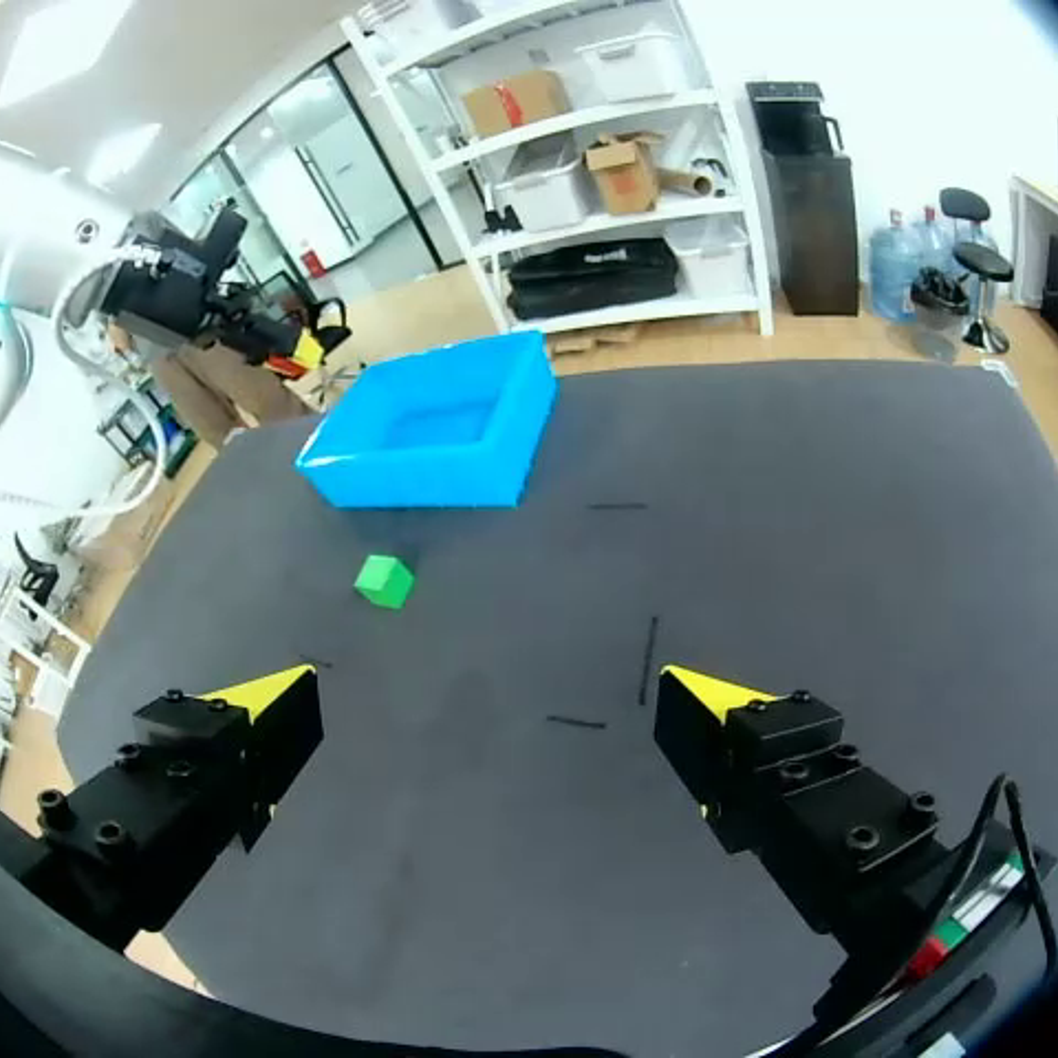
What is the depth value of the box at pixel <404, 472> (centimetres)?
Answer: About 38.5 centimetres from the camera.
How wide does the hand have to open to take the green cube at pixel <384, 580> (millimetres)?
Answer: Looks like 42 millimetres.
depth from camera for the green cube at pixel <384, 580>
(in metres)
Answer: About 0.348 metres.
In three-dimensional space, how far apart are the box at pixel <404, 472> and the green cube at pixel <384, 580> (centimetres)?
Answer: roughly 9.4 centimetres
